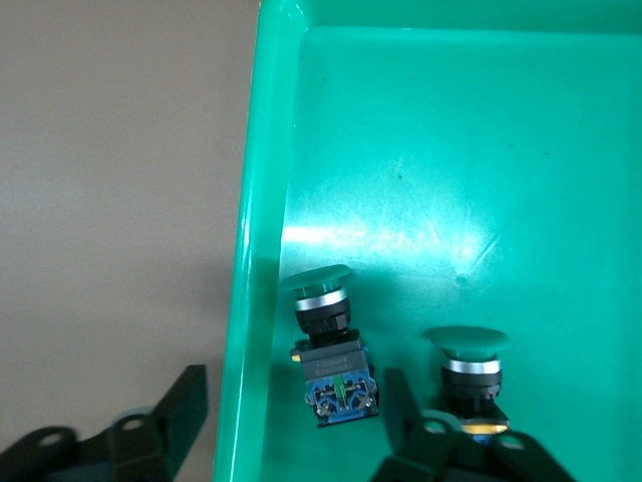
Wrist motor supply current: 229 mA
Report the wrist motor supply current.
229 mA
I want to know how far the green tray located at [257, 300] is from the spot at pixel [520, 293]. No need to be exact. Reply in plain English.
Straight line: 148 millimeters.
Can you tell how far the spot at pixel [70, 464] is from the camera? No need to be exact. Reply in plain English.
It's 100 millimeters away.
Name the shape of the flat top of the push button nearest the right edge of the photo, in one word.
Round
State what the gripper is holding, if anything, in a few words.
Nothing between its jaws
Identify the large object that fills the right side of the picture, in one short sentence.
It is a green plastic tray.
